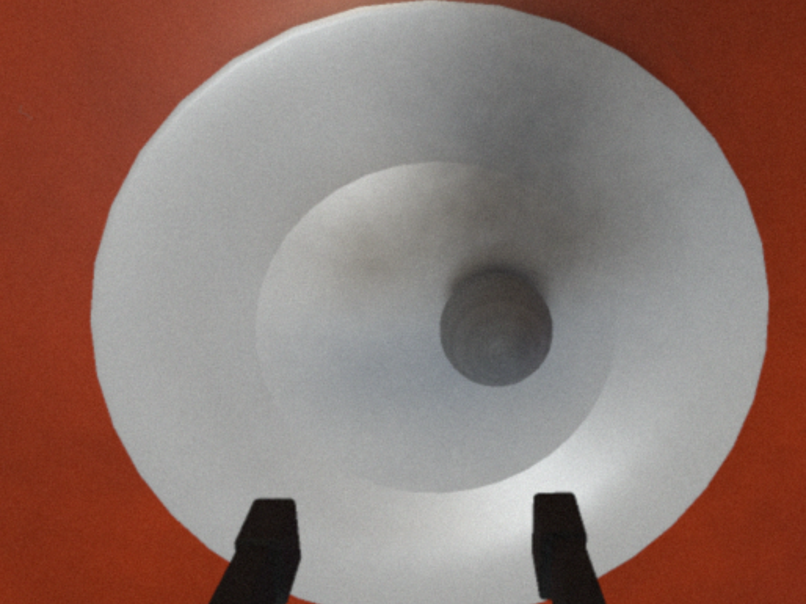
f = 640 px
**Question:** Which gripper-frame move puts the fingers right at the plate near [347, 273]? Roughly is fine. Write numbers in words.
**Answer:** left: three centimetres / up: three centimetres / forward: twelve centimetres

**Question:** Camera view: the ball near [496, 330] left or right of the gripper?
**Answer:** right

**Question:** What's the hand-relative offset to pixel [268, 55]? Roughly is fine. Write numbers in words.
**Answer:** left: five centimetres / up: eleven centimetres / forward: ten centimetres

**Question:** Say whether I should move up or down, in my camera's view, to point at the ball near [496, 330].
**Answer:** up

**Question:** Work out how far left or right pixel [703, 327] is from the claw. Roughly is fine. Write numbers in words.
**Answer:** right: eleven centimetres

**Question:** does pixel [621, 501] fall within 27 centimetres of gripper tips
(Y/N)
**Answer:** Y

